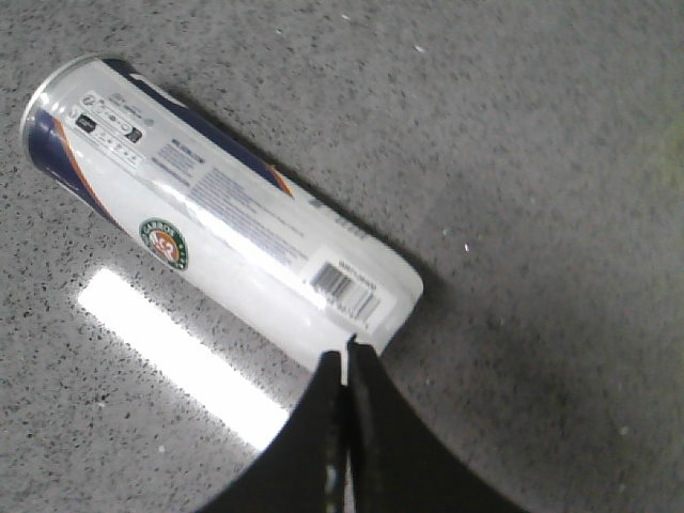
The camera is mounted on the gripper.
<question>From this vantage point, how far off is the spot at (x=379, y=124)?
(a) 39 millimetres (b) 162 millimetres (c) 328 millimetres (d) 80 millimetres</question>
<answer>c</answer>
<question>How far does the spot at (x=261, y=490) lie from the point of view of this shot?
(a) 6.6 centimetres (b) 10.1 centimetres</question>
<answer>a</answer>
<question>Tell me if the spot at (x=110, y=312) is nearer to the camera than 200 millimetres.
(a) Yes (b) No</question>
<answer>b</answer>
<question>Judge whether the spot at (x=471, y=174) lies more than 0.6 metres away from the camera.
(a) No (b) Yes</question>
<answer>a</answer>
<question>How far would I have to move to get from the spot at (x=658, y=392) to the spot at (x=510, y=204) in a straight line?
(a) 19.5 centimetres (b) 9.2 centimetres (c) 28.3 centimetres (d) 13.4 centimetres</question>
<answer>d</answer>
